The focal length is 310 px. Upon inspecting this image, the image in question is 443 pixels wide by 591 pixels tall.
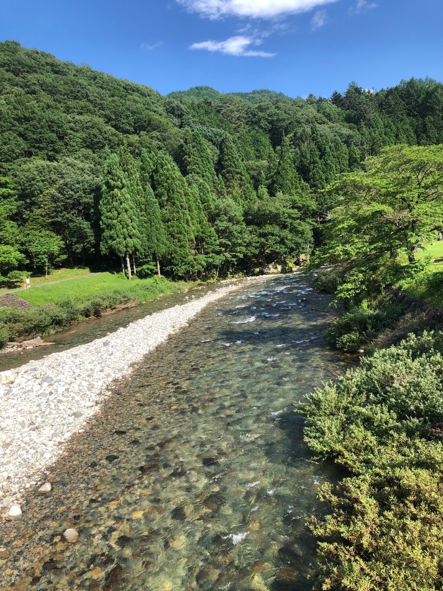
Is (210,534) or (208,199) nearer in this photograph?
(210,534)

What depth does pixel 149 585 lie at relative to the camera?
15.3ft

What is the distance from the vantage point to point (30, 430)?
888cm

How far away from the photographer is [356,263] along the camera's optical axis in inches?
510

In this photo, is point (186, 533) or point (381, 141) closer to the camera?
point (186, 533)

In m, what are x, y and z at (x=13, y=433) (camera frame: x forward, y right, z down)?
(8.72, -5.88, 3.91)

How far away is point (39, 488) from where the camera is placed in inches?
271

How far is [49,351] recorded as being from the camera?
1784 cm

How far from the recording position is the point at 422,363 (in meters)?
7.42

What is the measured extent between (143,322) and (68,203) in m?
31.9

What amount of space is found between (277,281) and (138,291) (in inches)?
646

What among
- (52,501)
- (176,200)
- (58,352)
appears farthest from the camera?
(176,200)

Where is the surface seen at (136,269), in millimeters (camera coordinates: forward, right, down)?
(42469, -11712, -3624)

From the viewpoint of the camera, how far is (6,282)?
3378 cm

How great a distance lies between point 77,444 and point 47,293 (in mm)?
25618

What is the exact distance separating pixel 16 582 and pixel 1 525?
153 centimetres

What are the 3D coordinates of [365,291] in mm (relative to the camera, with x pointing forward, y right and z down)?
(17016, 7964, -199)

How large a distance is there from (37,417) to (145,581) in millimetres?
6585

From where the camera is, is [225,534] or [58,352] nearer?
[225,534]

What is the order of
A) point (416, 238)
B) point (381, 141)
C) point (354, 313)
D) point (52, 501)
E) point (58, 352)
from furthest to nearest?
1. point (381, 141)
2. point (58, 352)
3. point (354, 313)
4. point (416, 238)
5. point (52, 501)

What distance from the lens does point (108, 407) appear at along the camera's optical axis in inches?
406

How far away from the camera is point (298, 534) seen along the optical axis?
16.6 ft

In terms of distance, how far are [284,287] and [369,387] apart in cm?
2476
